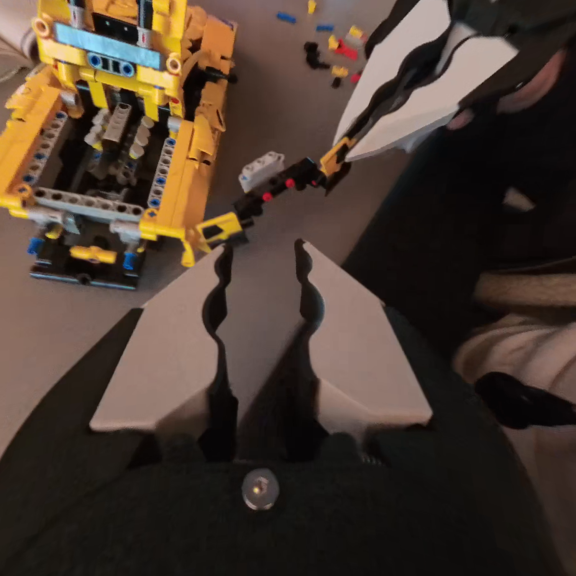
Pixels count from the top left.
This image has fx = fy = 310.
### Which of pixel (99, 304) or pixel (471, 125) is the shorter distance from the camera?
pixel (99, 304)

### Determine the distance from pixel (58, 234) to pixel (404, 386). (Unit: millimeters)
190 mm

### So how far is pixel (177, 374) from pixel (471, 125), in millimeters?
351 mm

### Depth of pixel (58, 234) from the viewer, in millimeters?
166 mm

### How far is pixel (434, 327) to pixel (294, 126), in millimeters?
218 mm

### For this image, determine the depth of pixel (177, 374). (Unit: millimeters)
72 mm

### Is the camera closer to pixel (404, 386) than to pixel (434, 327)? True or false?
true

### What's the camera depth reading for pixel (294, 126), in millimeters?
292 mm

